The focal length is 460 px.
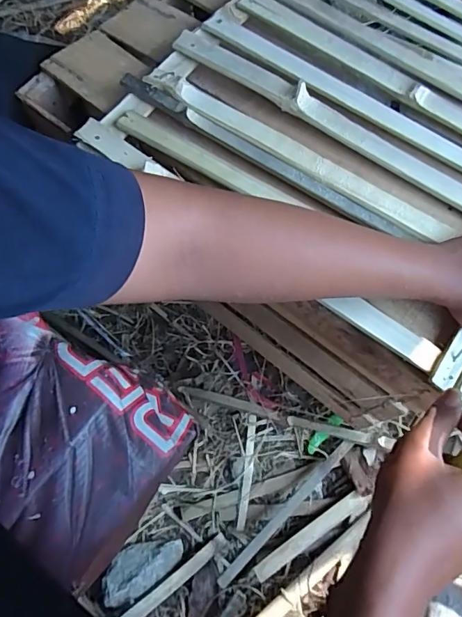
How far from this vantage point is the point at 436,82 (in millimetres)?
507

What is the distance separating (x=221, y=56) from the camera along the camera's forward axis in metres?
0.501

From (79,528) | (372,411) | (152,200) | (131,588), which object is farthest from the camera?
(131,588)

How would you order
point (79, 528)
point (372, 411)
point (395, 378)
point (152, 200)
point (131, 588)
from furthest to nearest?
point (131, 588) → point (372, 411) → point (79, 528) → point (395, 378) → point (152, 200)

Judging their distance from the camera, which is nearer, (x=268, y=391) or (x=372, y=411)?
(x=372, y=411)

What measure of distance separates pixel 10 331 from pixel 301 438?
0.461 meters

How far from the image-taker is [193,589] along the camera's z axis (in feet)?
2.413

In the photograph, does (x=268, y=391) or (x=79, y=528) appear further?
(x=268, y=391)

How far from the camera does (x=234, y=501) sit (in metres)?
0.755

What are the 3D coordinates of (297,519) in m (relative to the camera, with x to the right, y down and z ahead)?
(0.103, 0.306, 0.738)

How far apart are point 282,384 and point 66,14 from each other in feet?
2.853

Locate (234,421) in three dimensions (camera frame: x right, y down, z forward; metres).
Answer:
(0.009, 0.173, 0.774)

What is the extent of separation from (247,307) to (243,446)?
25.2cm

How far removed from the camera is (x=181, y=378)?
786 mm

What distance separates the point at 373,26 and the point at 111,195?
1.574 feet

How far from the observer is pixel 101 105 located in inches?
19.87

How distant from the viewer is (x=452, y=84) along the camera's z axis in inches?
19.91

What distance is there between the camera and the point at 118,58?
0.532m

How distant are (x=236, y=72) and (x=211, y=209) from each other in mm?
287

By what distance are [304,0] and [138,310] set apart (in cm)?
53.8

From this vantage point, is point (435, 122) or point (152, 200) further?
point (435, 122)

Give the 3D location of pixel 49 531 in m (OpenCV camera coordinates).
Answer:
(-0.179, 0.216, 0.509)

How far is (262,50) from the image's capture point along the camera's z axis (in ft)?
1.642
